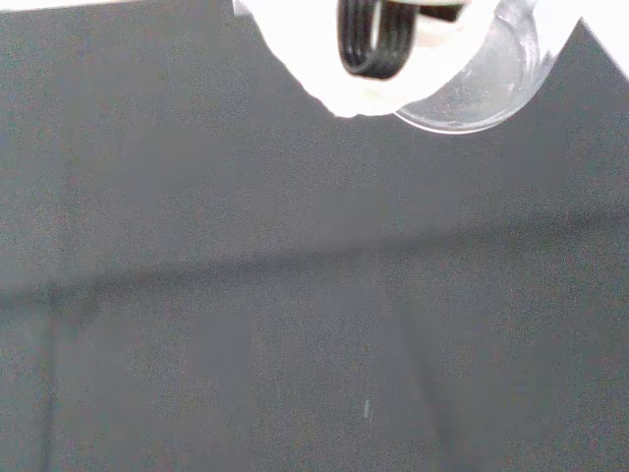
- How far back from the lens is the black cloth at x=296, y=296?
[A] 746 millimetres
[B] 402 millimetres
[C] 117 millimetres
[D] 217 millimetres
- B
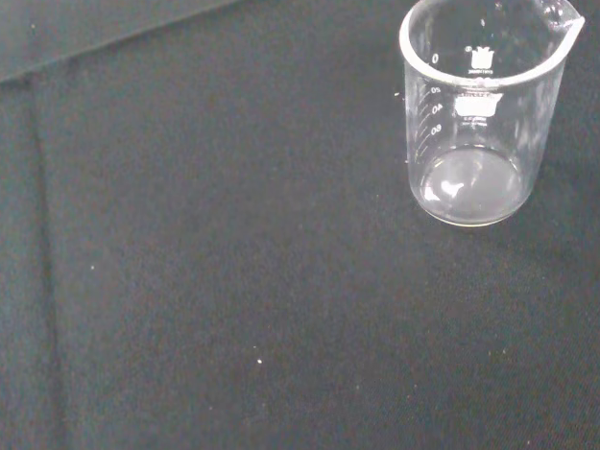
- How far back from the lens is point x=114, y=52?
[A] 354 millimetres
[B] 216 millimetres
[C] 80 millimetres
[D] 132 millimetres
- A
